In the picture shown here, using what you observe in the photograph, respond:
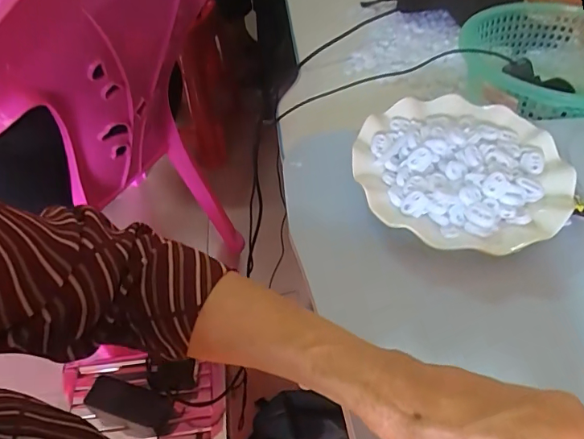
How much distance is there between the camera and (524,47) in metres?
0.630

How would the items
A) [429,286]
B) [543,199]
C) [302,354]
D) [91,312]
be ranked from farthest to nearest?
[543,199], [429,286], [91,312], [302,354]

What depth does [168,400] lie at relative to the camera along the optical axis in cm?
79.6

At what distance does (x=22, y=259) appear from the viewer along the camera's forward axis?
0.248 meters

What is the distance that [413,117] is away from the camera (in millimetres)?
435

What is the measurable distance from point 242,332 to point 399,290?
0.442ft

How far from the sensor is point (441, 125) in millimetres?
415

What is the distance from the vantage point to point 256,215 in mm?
713

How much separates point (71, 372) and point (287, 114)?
651 millimetres

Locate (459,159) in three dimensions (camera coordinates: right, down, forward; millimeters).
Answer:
(142, -50, 386)

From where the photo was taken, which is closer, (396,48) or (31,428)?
(31,428)

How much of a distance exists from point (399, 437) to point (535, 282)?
0.607ft

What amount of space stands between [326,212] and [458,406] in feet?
0.685

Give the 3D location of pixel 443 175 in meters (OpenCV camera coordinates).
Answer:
(0.127, -0.037, 0.383)

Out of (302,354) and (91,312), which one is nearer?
(302,354)

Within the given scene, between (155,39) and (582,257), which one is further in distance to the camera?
(155,39)

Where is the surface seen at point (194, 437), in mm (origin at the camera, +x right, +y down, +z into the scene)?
(-162, 362, 764)

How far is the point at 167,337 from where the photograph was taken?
30.0cm

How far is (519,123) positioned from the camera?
0.432 m

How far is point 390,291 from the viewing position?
13.74 inches

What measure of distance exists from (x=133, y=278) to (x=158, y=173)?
1097 millimetres

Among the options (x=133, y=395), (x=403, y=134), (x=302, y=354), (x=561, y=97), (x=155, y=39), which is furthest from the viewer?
(x=133, y=395)

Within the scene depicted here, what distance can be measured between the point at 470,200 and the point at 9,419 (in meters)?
0.397
